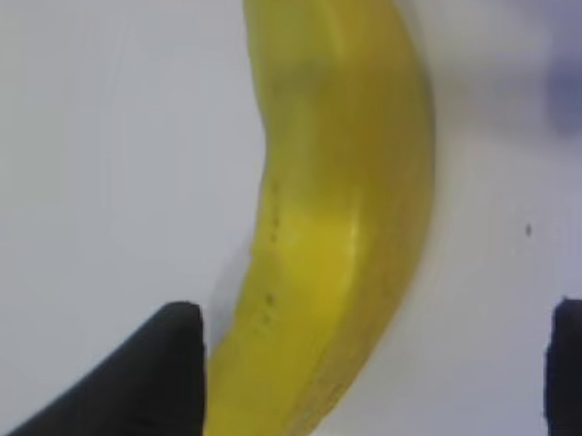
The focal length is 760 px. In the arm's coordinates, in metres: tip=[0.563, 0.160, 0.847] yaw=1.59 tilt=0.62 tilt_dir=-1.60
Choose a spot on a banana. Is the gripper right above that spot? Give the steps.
Banana: at (321, 198)
Going straight down, the gripper lands at: (543, 215)
Error right in the picture ≈ -0.033 m
Error up in the picture ≈ 0.010 m
Picture right, in the arm's axes = (cos(yaw), sin(yaw)) = (cos(1.59), sin(1.59)) = (-0.019, 1.000)
Picture up, in the arm's axes = (-sin(yaw), cos(yaw)) = (-1.000, -0.019)
Move = error right × picture right + error up × picture up = -0.033 × (-0.019, 1.000) + 0.010 × (-1.000, -0.019) = (-0.009, -0.033) m
Goal = tip + move = (0.563, 0.160) + (-0.009, -0.033) = (0.554, 0.127) m
Length of the move = √((-0.009)² + (-0.033)²) = 0.034 m
Lined up (within 0.02 m)? 0.034 ≥ 0.02, so no
